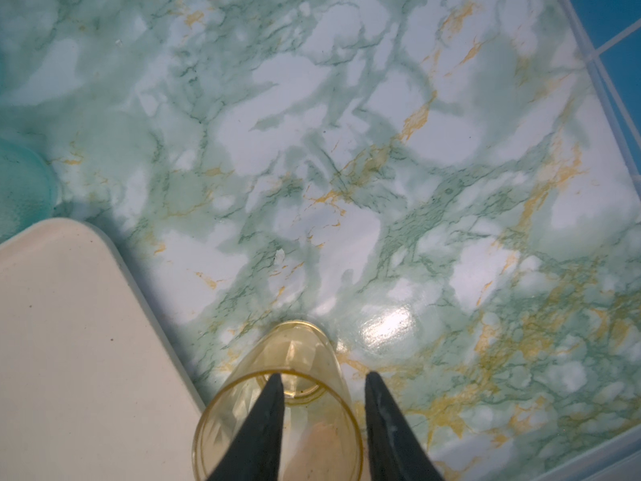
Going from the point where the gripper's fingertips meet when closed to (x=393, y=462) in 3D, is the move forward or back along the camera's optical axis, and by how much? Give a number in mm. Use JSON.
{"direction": "back", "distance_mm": 34}

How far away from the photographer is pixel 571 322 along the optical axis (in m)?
0.190

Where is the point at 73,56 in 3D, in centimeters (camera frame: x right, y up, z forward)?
(-16.5, 11.5, 17.8)

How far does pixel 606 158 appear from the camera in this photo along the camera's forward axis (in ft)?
0.593

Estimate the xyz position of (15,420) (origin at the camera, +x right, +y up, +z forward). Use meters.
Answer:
(-0.217, -0.119, 0.199)

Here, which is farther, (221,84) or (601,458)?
(601,458)

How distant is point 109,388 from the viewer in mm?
195

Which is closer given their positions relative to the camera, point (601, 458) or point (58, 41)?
point (58, 41)

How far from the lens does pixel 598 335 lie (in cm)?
19.1

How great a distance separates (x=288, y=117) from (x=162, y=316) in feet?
0.516

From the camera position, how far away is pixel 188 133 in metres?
0.182

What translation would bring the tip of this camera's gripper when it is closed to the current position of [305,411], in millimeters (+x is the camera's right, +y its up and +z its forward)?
(-11, -67, 101)

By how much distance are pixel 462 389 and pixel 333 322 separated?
0.340 feet

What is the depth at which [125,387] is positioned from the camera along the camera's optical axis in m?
0.195

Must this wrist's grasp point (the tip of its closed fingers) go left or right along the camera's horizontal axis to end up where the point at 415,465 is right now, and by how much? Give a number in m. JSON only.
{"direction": "right", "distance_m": 0.020}

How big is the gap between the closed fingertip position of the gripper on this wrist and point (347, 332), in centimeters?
9.9

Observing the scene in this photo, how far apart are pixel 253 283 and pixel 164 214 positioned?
0.077m

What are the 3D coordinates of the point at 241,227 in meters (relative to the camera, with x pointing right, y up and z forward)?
(-0.054, 0.009, 0.187)

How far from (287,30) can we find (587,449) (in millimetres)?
352

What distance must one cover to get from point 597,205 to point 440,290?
0.121 m

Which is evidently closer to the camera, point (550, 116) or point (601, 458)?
point (550, 116)

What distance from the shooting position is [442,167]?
182 mm

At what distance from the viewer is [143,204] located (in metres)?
0.186

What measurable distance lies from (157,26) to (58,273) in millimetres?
170

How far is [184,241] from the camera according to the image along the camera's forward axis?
18.8 centimetres
